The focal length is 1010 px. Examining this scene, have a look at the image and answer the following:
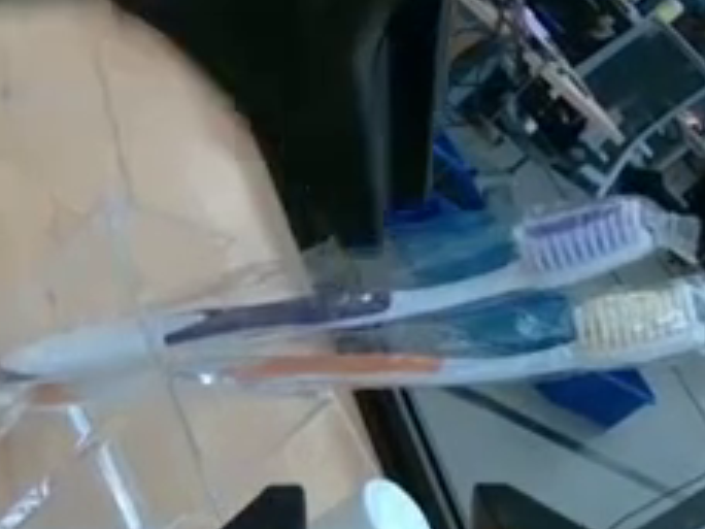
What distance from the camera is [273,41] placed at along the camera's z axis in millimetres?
204

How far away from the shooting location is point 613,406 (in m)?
3.559

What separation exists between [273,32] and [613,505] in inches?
133.42

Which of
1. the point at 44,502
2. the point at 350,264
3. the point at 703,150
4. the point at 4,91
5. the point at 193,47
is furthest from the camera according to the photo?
the point at 703,150

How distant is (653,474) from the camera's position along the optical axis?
3.643 m

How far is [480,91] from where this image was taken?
2993 millimetres

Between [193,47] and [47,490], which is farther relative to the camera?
[47,490]

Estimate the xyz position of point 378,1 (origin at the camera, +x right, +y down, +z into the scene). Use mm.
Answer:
(5, -50, 196)

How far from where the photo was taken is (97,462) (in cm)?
30.4

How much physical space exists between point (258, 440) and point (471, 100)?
2.727 m

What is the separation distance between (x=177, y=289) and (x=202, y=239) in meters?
0.050

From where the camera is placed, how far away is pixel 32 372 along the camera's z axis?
0.281 meters

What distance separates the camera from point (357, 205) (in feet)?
0.732

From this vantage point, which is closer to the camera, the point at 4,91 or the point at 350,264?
the point at 350,264

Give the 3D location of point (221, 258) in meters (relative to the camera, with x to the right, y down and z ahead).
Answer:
(-0.061, -0.002, 0.458)

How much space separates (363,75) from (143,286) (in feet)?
0.698

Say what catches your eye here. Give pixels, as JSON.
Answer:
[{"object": "small clear plastic compartmented holder", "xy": [106, 487]}]

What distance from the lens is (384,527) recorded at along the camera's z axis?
212 millimetres
